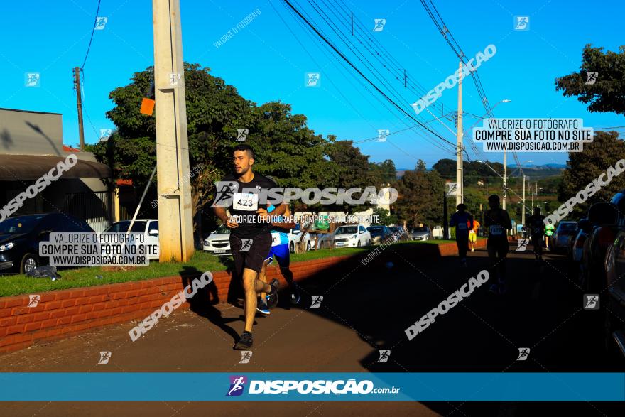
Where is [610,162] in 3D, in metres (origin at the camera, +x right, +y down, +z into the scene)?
(19.64, -3.04, 39.97)

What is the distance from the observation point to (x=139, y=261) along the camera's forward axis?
480 inches

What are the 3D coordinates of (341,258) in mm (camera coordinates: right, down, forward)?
(729, 1277, 15359)

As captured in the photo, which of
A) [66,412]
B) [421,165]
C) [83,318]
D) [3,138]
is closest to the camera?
[66,412]

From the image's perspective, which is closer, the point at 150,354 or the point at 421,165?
the point at 150,354

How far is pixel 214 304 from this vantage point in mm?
9891

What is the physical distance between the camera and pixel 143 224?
2231 cm

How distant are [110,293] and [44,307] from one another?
1095mm

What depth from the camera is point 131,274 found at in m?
9.43

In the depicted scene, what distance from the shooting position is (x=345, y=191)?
49125 millimetres

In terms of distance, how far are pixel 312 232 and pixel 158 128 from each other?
62.8 feet

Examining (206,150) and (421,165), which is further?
(421,165)

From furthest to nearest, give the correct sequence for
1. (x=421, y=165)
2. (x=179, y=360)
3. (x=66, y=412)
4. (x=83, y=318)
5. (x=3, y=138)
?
(x=421, y=165)
(x=3, y=138)
(x=83, y=318)
(x=179, y=360)
(x=66, y=412)

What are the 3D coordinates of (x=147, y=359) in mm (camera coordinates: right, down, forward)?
(-1678, 1530, 6160)

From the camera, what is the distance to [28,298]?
6645 mm

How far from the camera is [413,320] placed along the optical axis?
843cm

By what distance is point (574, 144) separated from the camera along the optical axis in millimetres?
33812

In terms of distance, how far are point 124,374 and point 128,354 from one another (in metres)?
0.74

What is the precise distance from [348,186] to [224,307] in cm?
4036

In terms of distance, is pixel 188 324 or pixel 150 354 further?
pixel 188 324

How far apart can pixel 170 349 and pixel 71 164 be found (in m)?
17.4

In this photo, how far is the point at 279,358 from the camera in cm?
616

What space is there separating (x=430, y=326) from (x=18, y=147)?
2057 centimetres
